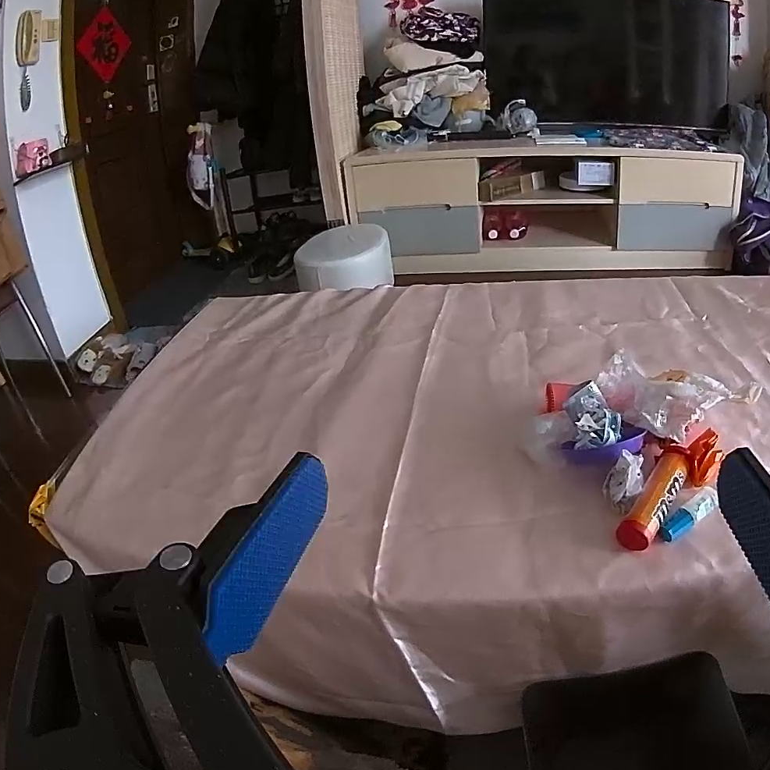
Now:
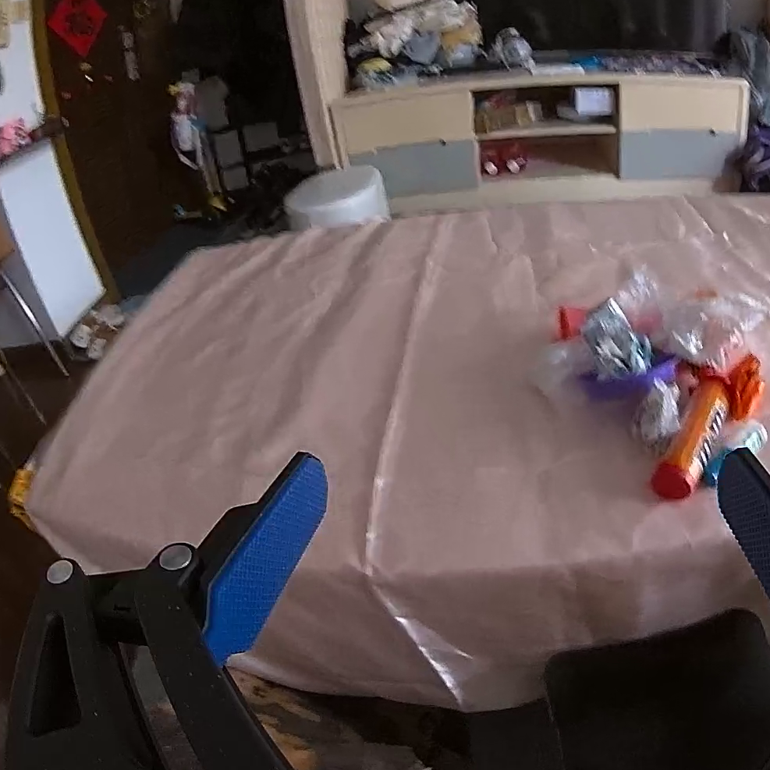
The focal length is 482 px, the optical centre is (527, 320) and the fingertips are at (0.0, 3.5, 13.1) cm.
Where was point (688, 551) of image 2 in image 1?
[647, 594]
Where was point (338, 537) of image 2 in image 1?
[350, 567]
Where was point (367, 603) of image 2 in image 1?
[371, 626]
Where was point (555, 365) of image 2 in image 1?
[540, 434]
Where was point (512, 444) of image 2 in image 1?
[501, 497]
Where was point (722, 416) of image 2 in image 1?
[681, 482]
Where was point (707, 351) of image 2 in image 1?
[670, 427]
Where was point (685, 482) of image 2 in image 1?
[644, 536]
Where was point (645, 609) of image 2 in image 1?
[610, 645]
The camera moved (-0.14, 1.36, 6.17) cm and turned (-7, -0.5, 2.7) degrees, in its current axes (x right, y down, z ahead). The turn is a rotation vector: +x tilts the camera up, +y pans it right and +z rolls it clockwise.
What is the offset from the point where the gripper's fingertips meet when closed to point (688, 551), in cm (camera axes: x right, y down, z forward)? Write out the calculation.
Same point in image 1: (647, 594)
Lens distortion: too large to triangulate
Depth by eye ≈ 25.0 cm
Right of the camera ≈ 9.5 cm
Down from the camera ≈ 13.7 cm
Offset = (right, down, depth) − fingertips = (9.5, 13.7, 25.0) − (0.0, 3.5, 13.1) = (9.5, 10.2, 11.9) cm
Would the fingertips close on that exact spot? no
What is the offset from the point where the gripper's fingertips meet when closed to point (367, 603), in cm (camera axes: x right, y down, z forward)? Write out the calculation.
Same point in image 1: (371, 626)
Lens distortion: too large to triangulate
Depth by eye ≈ 25.5 cm
Right of the camera ≈ -10.2 cm
Down from the camera ≈ 18.0 cm
Offset = (right, down, depth) − fingertips = (-10.2, 18.0, 25.5) − (0.0, 3.5, 13.1) = (-10.2, 14.5, 12.4) cm
Would the fingertips close on that exact spot? no
